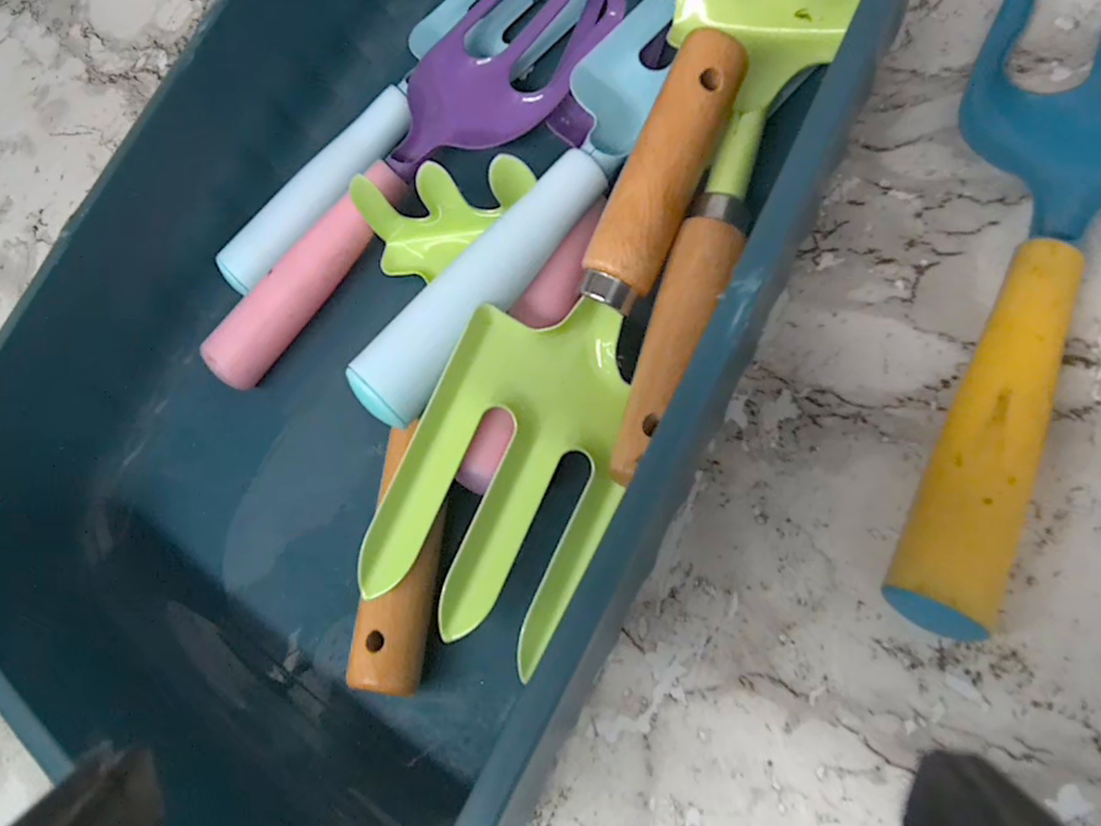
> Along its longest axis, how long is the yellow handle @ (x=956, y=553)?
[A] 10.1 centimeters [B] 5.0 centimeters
[A]
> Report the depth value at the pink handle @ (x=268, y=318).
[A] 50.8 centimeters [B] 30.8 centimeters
[B]
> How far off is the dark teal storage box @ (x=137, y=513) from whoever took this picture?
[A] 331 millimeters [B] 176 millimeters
[A]
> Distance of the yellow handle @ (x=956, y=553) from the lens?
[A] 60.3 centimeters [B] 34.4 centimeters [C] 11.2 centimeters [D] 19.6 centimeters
[D]
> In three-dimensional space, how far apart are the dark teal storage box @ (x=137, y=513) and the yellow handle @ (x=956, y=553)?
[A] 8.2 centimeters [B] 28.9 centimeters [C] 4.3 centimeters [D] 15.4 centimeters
[B]
